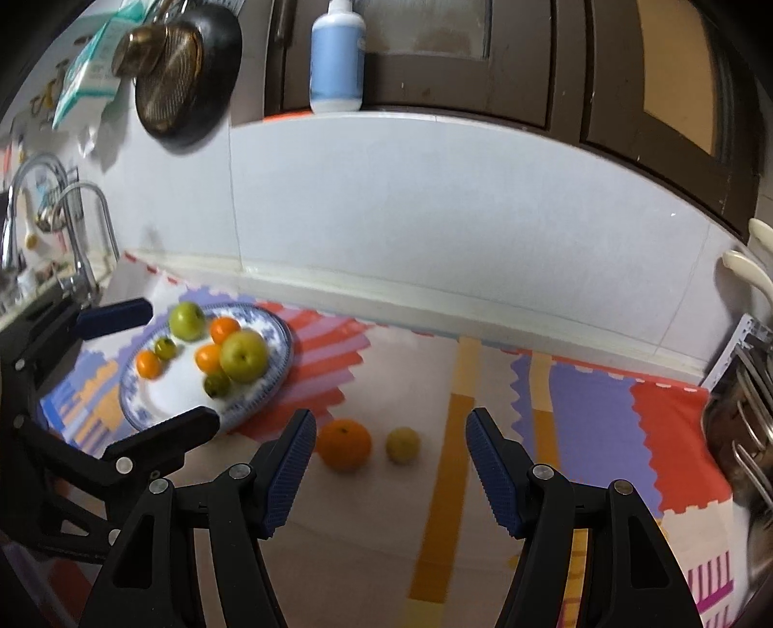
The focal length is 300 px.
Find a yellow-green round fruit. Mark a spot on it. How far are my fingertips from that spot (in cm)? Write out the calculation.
Where the fingertips would meet: pixel (393, 414), depth ≈ 12.9 cm
Yellow-green round fruit: pixel (404, 443), depth ≈ 21.4 cm
Forward = object depth - fingertip depth = 21.4 - 12.9 = 8.5 cm
Right of the fingertips ≈ 0.9 cm
Down from the fingertips ≈ 4.7 cm
Straight-line distance = √(forward² + right² + down²) = √(8.5² + 0.9² + 4.7²) = 9.8 cm
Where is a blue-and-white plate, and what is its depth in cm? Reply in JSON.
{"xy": [149, 402], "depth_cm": 22.6}
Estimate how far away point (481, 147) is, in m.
0.226
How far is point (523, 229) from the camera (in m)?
0.260
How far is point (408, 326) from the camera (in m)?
0.343
